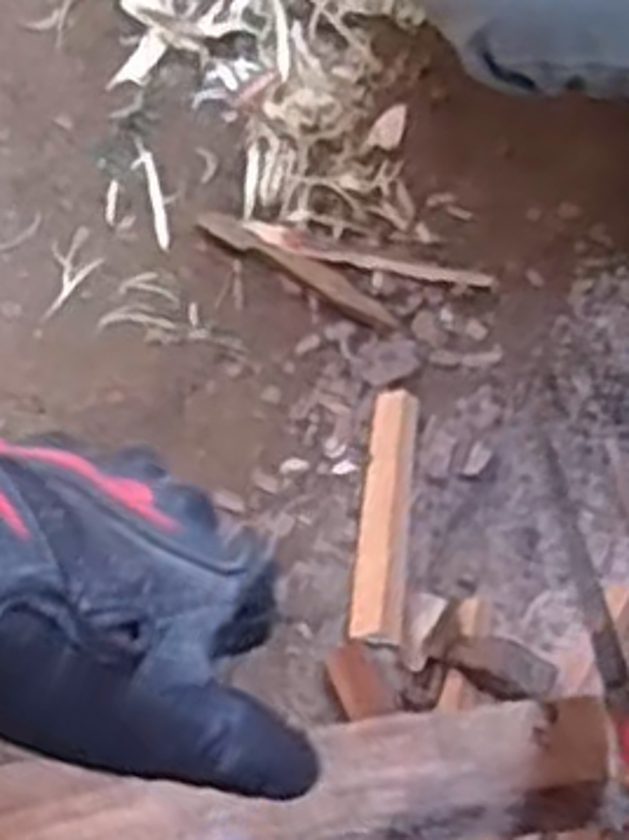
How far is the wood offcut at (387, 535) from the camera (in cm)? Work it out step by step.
Endpoints: (395, 389), (374, 645)
Physical size ≈ 16.8 cm
Size in pixels = √((395 − 374)² + (645 − 389)²) = 257 px
Focal length ≈ 1460 px
Distance = focal length × physical size ÷ size in pixels = 1460 × 16.8 ÷ 257 = 95.4 cm
